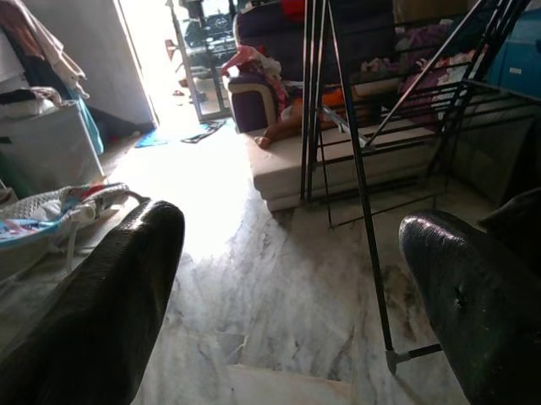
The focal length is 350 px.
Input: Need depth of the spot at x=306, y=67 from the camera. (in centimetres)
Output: About 97.4 centimetres.
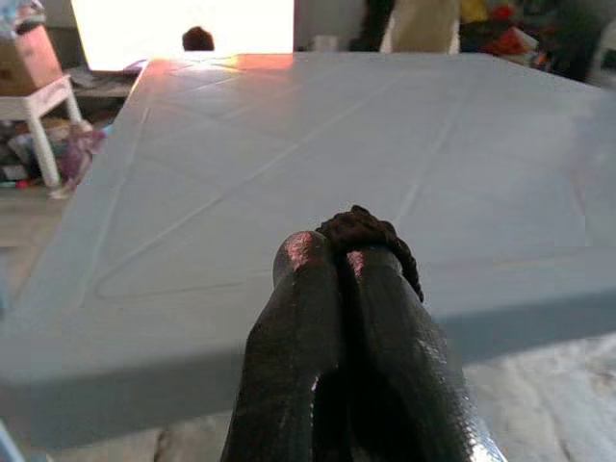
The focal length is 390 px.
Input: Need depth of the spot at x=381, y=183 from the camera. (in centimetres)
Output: About 30.2 centimetres.
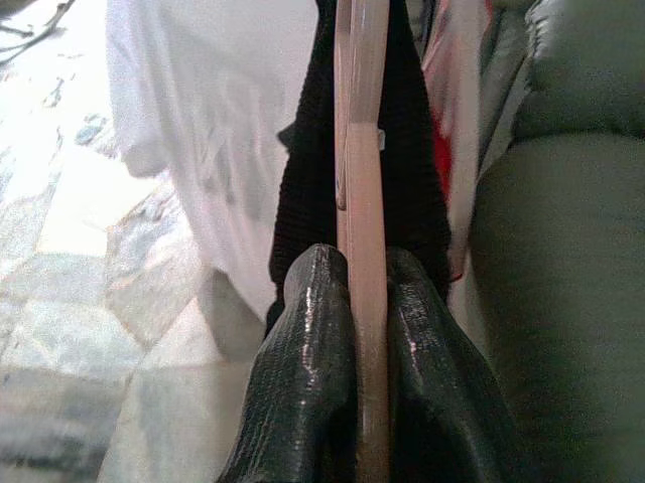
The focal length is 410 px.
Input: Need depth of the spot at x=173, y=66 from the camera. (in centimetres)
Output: About 53.4 centimetres.
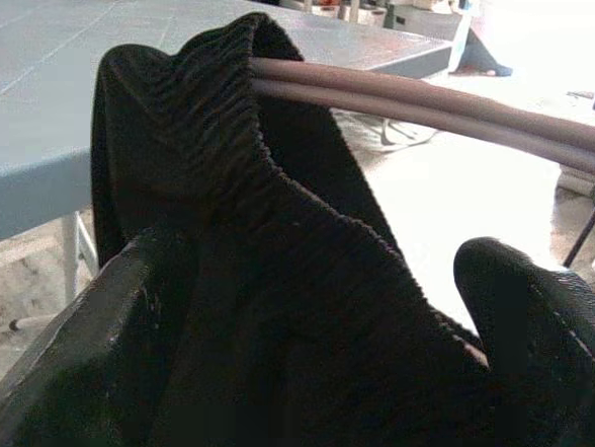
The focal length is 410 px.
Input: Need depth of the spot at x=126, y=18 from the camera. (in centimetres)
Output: About 61.8 centimetres.
